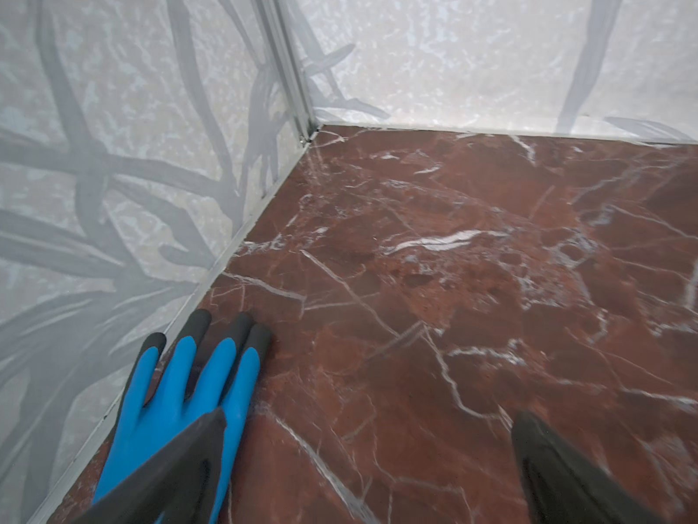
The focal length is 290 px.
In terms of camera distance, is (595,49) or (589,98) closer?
(595,49)

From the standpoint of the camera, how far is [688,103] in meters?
0.310

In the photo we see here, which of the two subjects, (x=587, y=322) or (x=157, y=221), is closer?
(x=587, y=322)

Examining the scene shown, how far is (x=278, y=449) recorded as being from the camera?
0.215 metres

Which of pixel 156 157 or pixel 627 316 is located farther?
pixel 156 157

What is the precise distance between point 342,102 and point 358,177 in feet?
0.546

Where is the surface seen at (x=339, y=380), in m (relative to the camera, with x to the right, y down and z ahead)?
(-0.007, 0.088, 0.234)

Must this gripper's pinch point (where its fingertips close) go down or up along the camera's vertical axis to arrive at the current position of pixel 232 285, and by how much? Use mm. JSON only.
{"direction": "up", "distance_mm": 27}

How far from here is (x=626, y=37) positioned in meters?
0.293

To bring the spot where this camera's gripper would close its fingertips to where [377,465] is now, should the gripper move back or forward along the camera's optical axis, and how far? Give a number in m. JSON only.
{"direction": "forward", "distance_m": 0.102}

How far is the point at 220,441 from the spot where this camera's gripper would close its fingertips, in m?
0.047

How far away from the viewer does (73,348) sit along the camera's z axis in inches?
10.98

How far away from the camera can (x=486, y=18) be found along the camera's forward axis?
1.073 ft

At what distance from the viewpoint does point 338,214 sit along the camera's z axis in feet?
1.129

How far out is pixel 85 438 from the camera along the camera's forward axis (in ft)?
0.971

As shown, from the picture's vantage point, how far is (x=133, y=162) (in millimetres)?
297

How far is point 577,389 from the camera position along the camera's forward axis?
7.79 inches

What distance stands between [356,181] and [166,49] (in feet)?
0.753

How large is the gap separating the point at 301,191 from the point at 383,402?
260mm

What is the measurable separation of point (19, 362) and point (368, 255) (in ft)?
0.975

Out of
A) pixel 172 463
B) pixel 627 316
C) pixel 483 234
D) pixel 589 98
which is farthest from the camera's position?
pixel 589 98

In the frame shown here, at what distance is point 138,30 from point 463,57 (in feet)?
1.153

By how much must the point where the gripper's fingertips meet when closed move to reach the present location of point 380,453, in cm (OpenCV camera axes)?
(1.6, 7.3, 10.5)

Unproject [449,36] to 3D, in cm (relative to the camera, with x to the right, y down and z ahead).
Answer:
(12.5, -26.0, 35.3)

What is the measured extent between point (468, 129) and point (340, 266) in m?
0.290

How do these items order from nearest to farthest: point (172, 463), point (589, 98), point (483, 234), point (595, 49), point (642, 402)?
point (172, 463) → point (642, 402) → point (483, 234) → point (595, 49) → point (589, 98)

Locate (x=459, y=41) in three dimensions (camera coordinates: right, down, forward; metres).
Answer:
(0.137, -0.254, 0.353)
